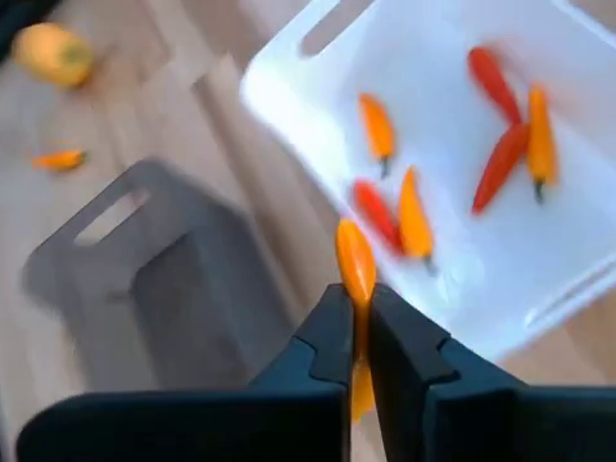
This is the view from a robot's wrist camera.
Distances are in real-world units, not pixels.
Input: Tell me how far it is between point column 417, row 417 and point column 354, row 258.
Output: approx 4.3 cm
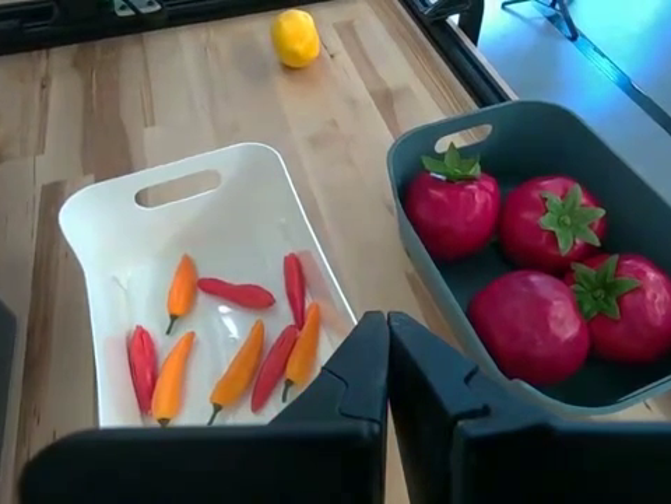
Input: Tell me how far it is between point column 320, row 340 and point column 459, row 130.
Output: approx 17.6 cm
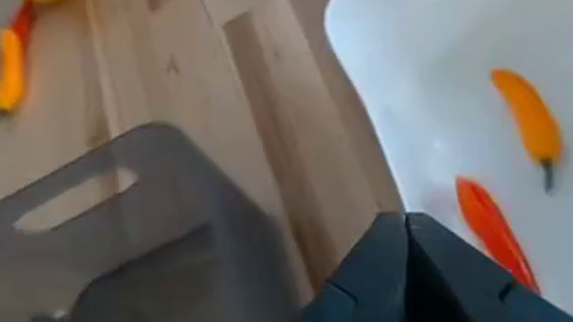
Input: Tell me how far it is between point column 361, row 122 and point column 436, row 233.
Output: approx 19.0 cm
